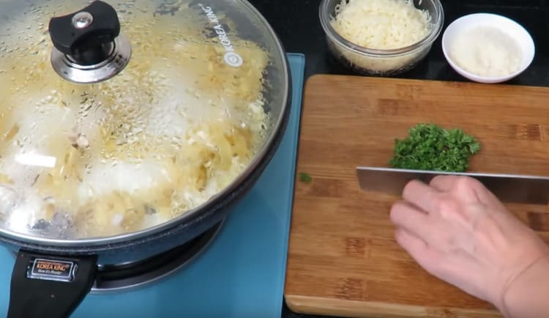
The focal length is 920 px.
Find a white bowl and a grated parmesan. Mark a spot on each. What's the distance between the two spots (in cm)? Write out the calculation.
White bowl: pixel (491, 23), depth ≈ 94.7 cm
Grated parmesan: pixel (487, 52), depth ≈ 92.4 cm
Gap across the image ≈ 3.4 cm
Depth gap = 94.7 - 92.4 = 2.3 cm
Distance = sqrt(gap across the image^2 + depth gap^2) = sqrt(3.4^2 + 2.3^2) = 4.1 cm
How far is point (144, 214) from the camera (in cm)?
68.2
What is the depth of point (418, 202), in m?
0.782
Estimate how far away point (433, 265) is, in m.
0.760
